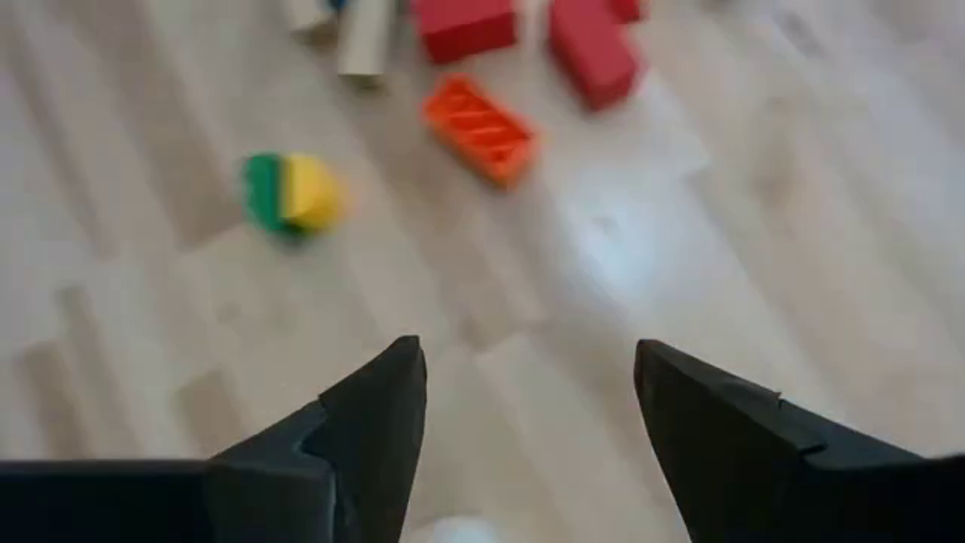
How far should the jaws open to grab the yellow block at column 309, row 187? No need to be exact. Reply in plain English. I'd put it at 31 mm.
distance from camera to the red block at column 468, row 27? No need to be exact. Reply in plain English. Roughly 282 mm.
